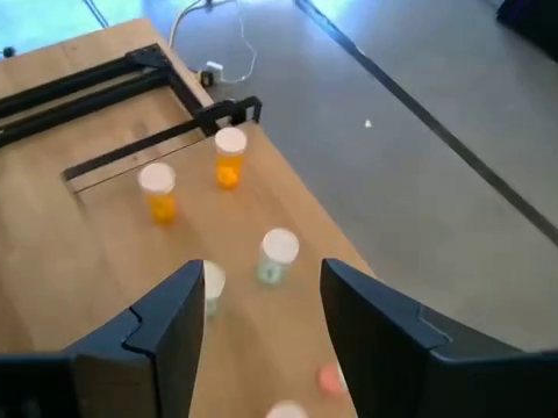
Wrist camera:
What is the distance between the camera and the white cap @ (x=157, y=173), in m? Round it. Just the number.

0.29

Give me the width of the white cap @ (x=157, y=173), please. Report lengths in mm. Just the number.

27

